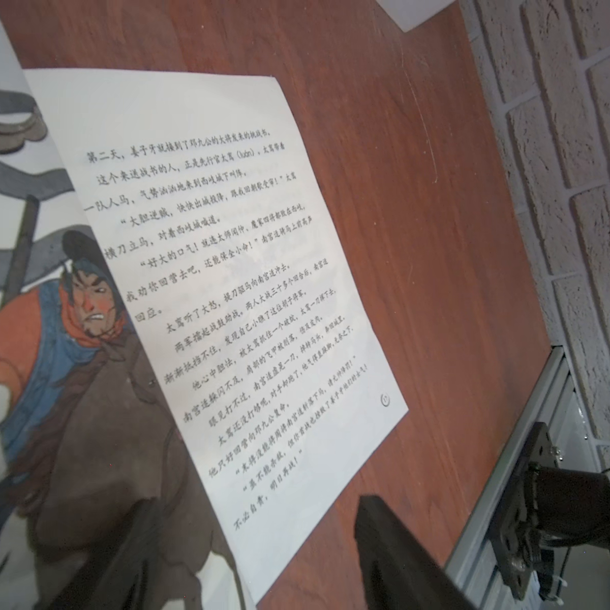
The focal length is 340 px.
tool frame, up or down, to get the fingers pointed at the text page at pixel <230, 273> Up.
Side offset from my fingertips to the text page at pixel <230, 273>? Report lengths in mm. Left 17 millimeters.
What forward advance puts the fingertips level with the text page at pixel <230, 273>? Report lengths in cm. About 9.6 centimeters.
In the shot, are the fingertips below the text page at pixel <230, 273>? Yes.
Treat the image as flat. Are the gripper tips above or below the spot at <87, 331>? Below.
